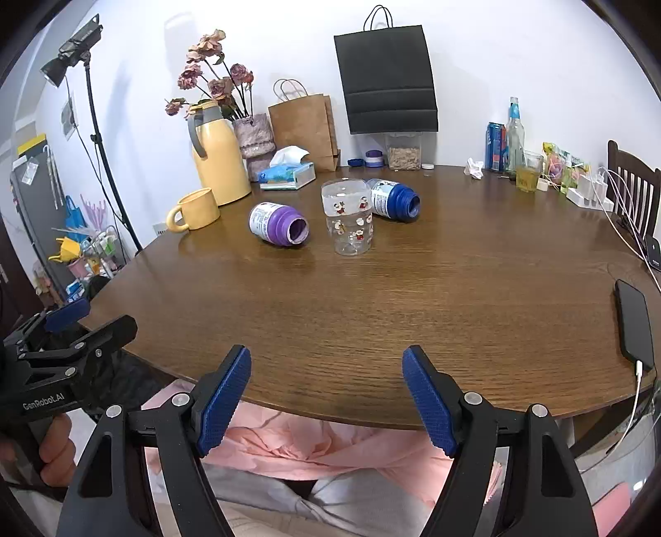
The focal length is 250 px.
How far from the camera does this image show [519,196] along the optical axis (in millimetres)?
469

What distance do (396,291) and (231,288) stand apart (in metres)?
0.22

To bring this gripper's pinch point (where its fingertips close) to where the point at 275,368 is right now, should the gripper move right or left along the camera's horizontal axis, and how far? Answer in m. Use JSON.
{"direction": "left", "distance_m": 0.050}

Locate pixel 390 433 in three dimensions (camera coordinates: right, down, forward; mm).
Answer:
(57, 139, 196)

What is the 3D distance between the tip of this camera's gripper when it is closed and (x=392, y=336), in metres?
0.12

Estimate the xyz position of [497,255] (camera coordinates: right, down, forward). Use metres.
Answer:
(0.240, -0.035, 0.301)

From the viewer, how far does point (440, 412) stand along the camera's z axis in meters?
0.07

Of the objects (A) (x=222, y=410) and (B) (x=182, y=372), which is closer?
(A) (x=222, y=410)

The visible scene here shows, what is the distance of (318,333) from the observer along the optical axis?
0.25 meters

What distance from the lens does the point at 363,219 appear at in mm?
314

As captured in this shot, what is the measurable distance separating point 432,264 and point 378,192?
160mm

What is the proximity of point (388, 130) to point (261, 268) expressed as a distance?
0.52 m

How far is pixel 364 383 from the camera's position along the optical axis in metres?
0.20

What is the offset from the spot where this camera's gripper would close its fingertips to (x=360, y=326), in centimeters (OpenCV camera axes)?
(3.1, 0.9, 11.9)

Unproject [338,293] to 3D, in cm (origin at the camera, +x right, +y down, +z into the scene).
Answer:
(1.2, 1.5, 29.1)

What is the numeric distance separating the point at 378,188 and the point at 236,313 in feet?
0.96

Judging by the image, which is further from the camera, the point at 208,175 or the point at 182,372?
the point at 208,175

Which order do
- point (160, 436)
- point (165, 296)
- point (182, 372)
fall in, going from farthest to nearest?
1. point (165, 296)
2. point (182, 372)
3. point (160, 436)

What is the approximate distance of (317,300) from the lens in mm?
288

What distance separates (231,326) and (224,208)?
47.2 cm

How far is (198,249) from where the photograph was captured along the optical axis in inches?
17.94

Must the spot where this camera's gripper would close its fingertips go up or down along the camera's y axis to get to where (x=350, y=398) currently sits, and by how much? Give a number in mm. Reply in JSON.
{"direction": "down", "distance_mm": 58}

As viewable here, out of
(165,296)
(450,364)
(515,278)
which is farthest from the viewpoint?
(165,296)

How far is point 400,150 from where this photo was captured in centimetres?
64.6

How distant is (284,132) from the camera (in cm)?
73.6

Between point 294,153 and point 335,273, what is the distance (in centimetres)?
47.9

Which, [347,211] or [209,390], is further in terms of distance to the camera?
[347,211]
